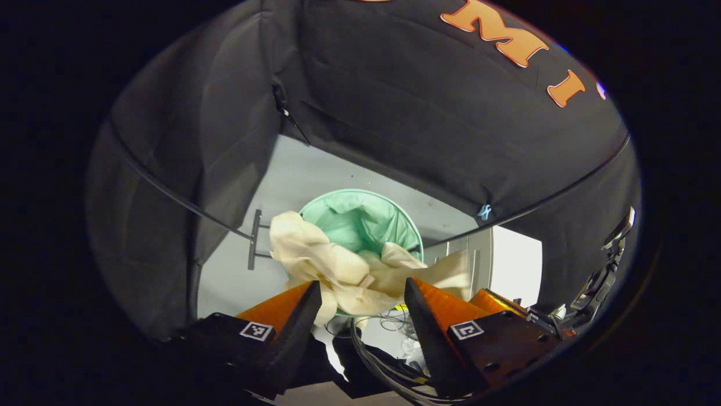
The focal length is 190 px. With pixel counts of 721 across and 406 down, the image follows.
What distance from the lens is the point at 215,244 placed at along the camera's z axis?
2.376 ft

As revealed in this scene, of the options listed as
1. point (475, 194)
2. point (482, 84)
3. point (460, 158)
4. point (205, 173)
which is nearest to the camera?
point (482, 84)

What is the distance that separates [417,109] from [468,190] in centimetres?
63.2

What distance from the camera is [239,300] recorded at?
2.095 ft

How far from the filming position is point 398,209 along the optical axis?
568 mm

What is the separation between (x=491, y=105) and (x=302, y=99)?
0.85 m

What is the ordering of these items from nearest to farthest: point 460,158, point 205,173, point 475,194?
point 205,173 → point 460,158 → point 475,194

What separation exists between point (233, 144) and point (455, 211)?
1371 millimetres

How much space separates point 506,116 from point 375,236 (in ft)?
2.55

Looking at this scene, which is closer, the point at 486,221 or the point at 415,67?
the point at 415,67

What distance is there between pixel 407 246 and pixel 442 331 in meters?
0.52

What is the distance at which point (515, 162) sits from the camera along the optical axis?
62.4cm

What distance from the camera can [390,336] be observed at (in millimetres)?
729

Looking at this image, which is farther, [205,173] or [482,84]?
[205,173]

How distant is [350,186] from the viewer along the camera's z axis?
3.348ft

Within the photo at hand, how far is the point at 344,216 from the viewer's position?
2.522 ft

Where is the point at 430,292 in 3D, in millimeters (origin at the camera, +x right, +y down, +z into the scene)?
(53, 77, 120)

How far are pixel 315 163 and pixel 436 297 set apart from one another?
3.326 feet

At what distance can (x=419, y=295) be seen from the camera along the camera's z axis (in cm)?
11.8

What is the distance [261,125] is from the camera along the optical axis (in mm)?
755

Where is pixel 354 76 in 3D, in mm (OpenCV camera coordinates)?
(-26, -570, 580)

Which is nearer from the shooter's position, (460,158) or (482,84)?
(482,84)

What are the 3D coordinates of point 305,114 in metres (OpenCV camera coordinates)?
(-0.286, -0.519, 0.833)
